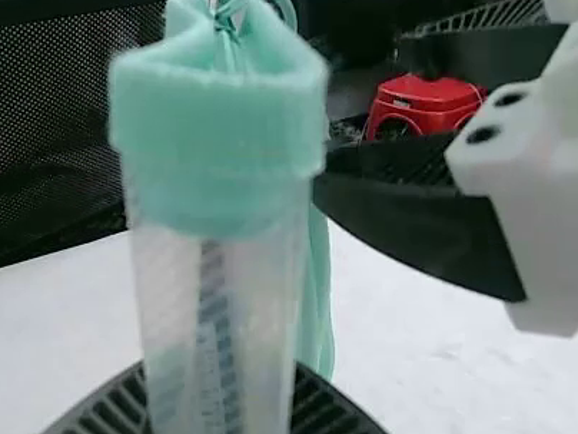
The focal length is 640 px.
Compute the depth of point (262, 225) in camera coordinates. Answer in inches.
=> ~3.3 inches.
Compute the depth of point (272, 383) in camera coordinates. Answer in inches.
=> ~3.6 inches.
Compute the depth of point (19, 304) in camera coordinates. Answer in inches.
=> ~15.0 inches.
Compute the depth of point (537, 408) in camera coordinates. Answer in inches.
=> ~12.2 inches.
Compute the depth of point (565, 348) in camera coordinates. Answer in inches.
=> ~13.4 inches.
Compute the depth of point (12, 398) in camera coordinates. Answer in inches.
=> ~12.2 inches.
